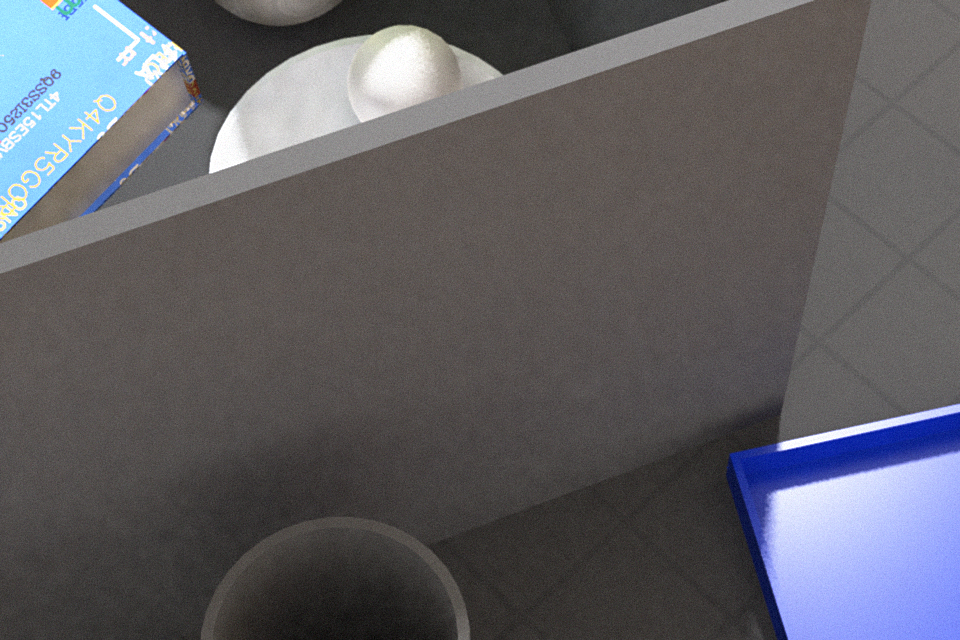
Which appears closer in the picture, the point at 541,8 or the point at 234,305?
the point at 234,305

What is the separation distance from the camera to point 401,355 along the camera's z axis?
0.51 m

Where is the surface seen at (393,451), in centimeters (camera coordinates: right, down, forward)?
(-2.5, 3.7, 55.9)

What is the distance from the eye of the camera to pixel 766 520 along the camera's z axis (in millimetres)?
620

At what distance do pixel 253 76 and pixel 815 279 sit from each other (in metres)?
0.21

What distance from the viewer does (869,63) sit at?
710 mm

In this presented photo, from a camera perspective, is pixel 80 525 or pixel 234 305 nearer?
pixel 234 305

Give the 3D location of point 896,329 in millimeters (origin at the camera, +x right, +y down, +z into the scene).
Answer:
(139, 3, 656)

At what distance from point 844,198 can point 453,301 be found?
8.98 inches

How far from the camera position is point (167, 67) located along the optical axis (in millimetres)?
514

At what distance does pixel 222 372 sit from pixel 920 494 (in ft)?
0.81

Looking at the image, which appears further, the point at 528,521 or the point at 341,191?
the point at 528,521

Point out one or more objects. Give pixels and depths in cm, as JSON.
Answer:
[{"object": "ball", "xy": [401, 71], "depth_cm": 65.5}]

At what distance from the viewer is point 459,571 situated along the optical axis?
61.8cm

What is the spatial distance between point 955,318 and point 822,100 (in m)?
0.19

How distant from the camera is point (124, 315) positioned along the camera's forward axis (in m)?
0.45

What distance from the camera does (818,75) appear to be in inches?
18.73

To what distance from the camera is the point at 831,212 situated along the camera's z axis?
2.229 ft
